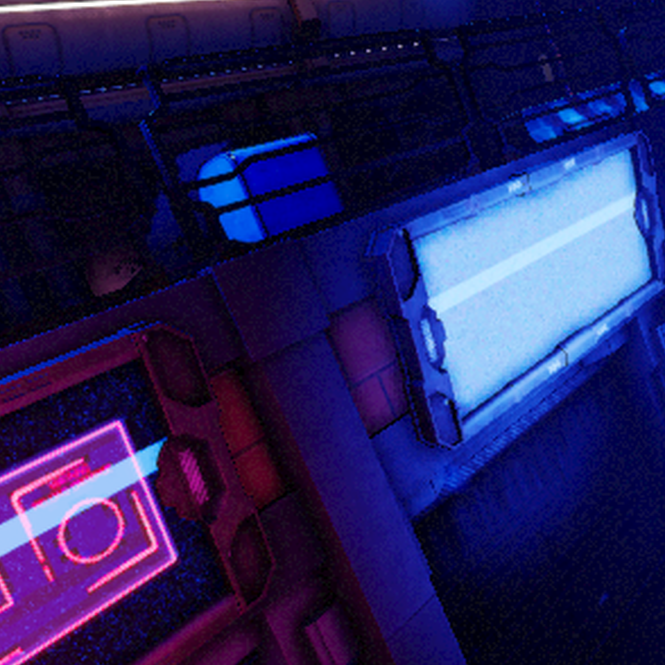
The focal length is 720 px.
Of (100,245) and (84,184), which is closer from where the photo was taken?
(100,245)

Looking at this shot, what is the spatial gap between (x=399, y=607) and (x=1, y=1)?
8.38 m

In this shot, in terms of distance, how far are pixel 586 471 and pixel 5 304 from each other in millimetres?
7128

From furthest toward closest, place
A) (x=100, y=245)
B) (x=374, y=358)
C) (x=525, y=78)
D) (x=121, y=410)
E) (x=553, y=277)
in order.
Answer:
(x=525, y=78) > (x=553, y=277) > (x=374, y=358) > (x=100, y=245) > (x=121, y=410)

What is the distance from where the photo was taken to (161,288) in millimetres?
4317

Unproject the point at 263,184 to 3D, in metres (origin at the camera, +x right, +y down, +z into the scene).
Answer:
(-0.47, -1.11, 5.61)

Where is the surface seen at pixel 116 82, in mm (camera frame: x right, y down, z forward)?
(-2784, -3339, 10296)

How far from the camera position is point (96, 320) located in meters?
3.85

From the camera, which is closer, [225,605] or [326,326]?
[225,605]

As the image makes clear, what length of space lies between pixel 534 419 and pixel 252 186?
3.41 metres

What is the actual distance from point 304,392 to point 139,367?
113 cm

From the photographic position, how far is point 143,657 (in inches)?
142

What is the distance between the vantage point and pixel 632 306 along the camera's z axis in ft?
21.4

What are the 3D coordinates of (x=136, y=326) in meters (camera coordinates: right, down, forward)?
(-0.91, -0.03, 3.71)

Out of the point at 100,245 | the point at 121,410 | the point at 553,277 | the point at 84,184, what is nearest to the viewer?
the point at 121,410

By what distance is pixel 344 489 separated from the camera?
451 centimetres

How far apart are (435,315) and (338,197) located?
5.29ft

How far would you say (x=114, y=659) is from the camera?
3575mm

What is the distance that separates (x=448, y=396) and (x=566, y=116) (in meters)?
4.89

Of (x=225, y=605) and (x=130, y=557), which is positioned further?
(x=225, y=605)

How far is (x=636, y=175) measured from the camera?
6.64 meters

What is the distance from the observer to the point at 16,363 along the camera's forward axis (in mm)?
3625

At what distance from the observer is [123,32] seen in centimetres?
1000
